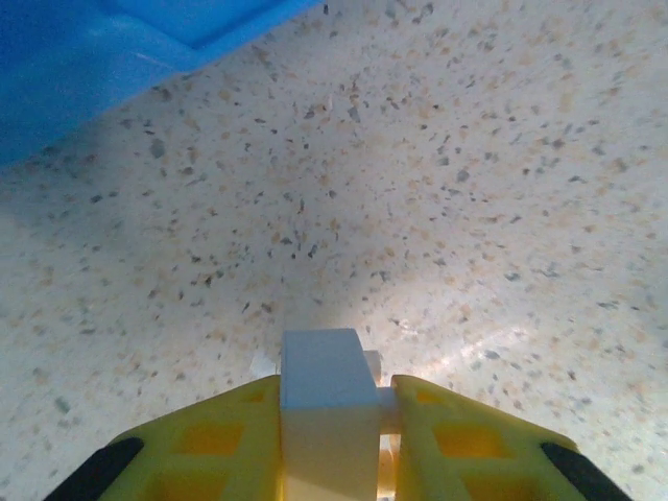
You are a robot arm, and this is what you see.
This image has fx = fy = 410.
- sensor-to-table seen at [470, 209] distance: 119 mm.
- the spot at [16, 148] z-depth: 79 mm.
- the spot at [186, 357] z distance from camera: 124 mm.
- sensor-to-spot at [296, 354] distance: 91 mm.
- viewer distance to the spot at [152, 135]: 109 mm.
- distance camera to the spot at [169, 216]: 114 mm.
- distance from camera to the spot at [173, 102]: 108 mm.
- depth to the spot at [80, 148]: 109 mm.
